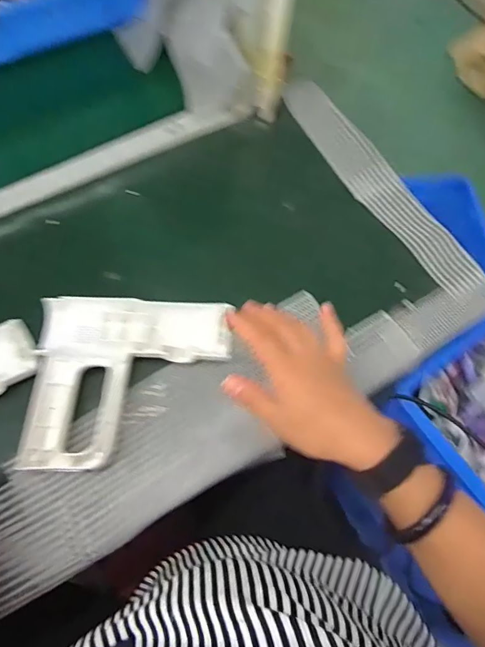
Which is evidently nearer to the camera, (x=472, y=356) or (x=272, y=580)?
(x=272, y=580)

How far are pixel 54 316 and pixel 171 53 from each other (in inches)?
16.32

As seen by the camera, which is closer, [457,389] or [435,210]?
[457,389]

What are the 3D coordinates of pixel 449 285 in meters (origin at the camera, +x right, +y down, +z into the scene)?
(0.249, -0.045, 0.550)

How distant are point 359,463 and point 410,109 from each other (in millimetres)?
1904

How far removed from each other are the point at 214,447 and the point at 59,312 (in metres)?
0.230

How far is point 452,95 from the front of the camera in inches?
70.55

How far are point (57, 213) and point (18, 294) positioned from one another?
111 mm

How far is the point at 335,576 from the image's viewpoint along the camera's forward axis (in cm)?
40.2

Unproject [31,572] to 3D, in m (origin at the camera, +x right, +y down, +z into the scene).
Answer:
(-0.201, 0.237, 0.422)

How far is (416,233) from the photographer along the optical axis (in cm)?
57.7

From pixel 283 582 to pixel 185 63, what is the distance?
0.640m

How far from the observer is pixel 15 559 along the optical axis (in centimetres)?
42.6

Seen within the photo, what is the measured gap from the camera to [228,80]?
0.613 m

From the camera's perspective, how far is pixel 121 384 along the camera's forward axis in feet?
1.544

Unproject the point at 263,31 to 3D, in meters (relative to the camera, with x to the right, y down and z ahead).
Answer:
(0.024, -0.341, 0.533)

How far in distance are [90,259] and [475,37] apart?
1764 millimetres

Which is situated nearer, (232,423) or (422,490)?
(422,490)

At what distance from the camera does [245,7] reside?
53.2cm

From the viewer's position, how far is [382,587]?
0.397 meters

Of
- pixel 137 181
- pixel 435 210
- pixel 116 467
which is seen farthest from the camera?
pixel 435 210

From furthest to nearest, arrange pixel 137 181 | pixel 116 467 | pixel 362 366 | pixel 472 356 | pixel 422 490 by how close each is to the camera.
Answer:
pixel 472 356 → pixel 137 181 → pixel 362 366 → pixel 116 467 → pixel 422 490

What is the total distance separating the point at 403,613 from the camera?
0.388m
